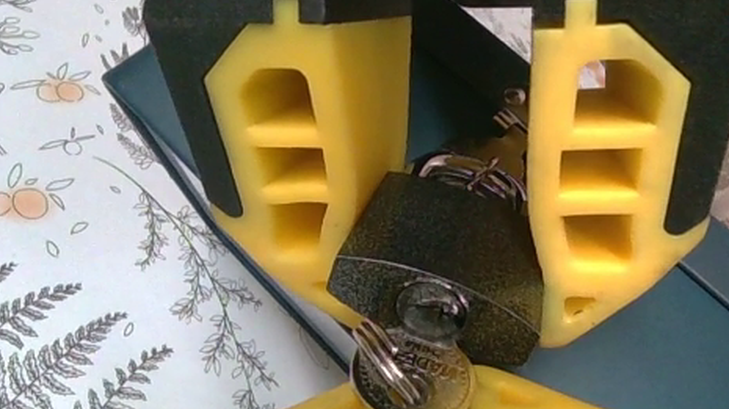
the on-screen vertical direction for getting the silver key seen at column 414, row 383 to the dark padlock seen at column 433, row 278 is up
the depth move for the silver key seen at column 414, row 383 to reach the blue-grey book seen at column 699, row 331, relative to the camera, is farther
To come in line with the gripper, the blue-grey book seen at column 699, row 331 has to travel across the image to the left.
In the frame, the dark padlock seen at column 433, row 278 relative to the blue-grey book seen at column 699, row 331 is on the left.
The silver key seen at column 414, row 383, as compared with the blue-grey book seen at column 699, row 331, is found further to the left in the image.
